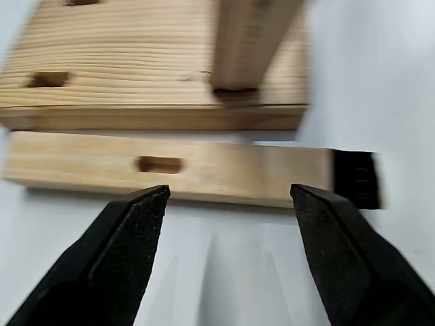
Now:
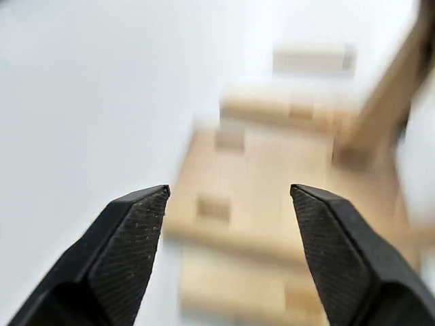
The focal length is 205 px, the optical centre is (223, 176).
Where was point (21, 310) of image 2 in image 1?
on the gripper
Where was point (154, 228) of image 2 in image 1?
on the gripper
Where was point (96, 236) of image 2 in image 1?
on the gripper
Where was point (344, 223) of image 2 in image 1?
on the gripper
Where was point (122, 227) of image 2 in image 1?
on the gripper
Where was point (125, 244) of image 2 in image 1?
on the gripper
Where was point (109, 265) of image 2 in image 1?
on the gripper
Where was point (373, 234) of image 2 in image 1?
on the gripper
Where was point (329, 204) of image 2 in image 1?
on the gripper
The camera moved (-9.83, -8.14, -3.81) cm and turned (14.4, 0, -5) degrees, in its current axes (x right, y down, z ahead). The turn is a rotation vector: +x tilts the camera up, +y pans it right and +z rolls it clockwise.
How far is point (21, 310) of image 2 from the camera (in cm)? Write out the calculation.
In image 1: it moves with the camera, so can't triangulate
Depth by eye ≈ 4.7 cm
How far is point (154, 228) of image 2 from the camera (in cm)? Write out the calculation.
In image 1: it moves with the camera, so can't triangulate
Depth by eye ≈ 8.8 cm
